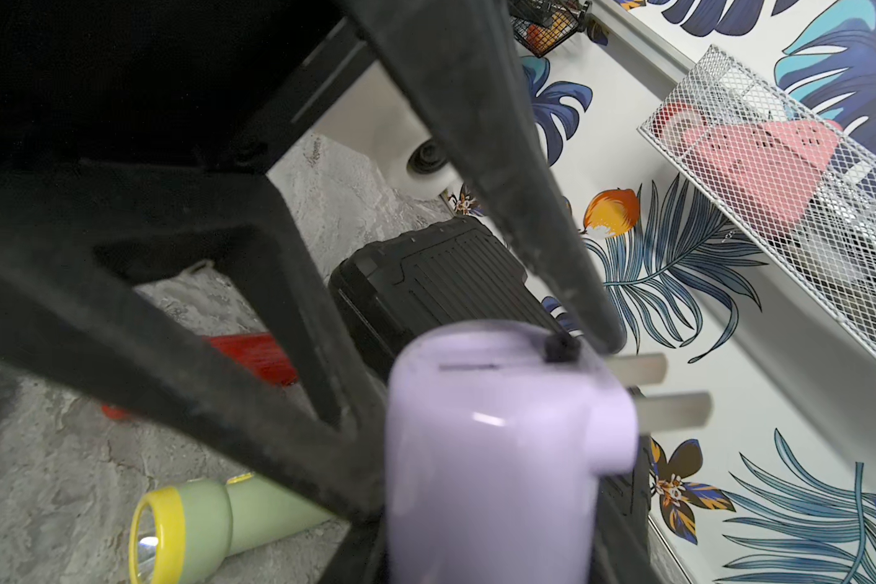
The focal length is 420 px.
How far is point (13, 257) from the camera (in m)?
0.06
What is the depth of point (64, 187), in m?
0.07
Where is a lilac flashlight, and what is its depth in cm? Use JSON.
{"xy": [493, 472], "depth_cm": 6.1}
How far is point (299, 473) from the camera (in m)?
0.08
